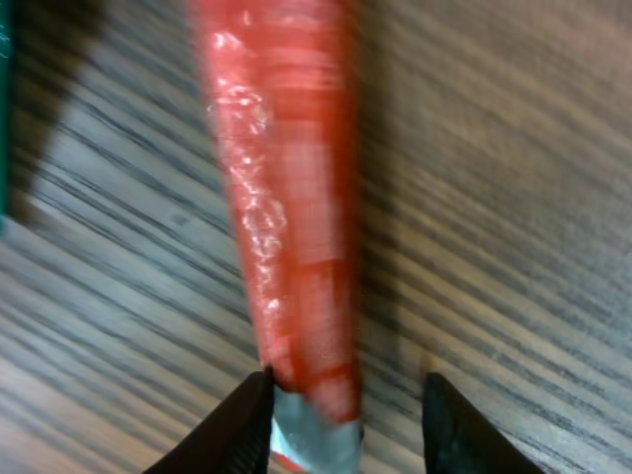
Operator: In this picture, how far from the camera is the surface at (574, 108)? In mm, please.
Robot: approximately 71 millimeters
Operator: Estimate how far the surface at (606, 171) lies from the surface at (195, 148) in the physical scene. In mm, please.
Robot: approximately 80 millimeters
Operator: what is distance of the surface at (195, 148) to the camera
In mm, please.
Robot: approximately 92 millimeters
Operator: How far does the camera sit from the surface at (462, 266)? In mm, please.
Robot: approximately 85 millimeters
